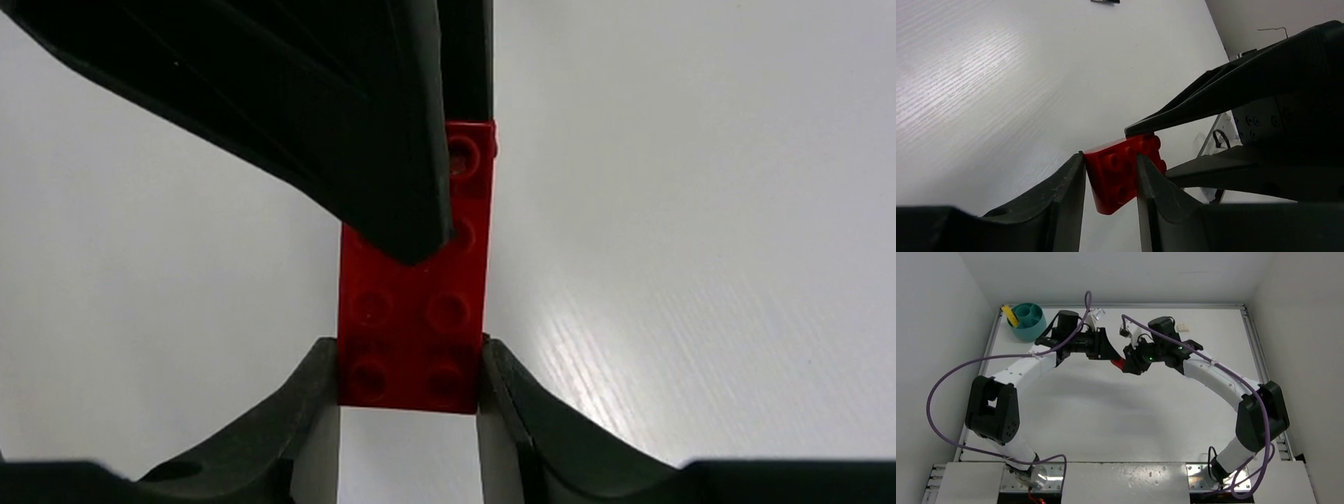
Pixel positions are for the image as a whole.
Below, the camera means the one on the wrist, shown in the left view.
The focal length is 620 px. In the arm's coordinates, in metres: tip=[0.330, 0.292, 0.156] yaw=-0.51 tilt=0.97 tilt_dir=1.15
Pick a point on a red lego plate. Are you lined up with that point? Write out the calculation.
Red lego plate: at (415, 292)
Going straight down, the gripper lands at: (411, 354)
Gap right in the picture ≈ 0.004 m
Gap up in the picture ≈ 0.014 m
Picture right, in the arm's axes = (cos(yaw), sin(yaw)) = (cos(-0.51), sin(-0.51)) = (0.873, -0.488)
Picture up, in the arm's axes = (-sin(yaw), cos(yaw)) = (0.488, 0.873)
Move = gap right × picture right + gap up × picture up = 0.004 × (0.873, -0.488) + 0.014 × (0.488, 0.873) = (0.010, 0.010) m
Target = tip + move = (0.330, 0.292) + (0.010, 0.010) = (0.340, 0.302) m
Length of the move = √(0.010² + 0.010²) = 0.014 m
Lined up (within 0.02 m)? 0.014 < 0.02, so yes
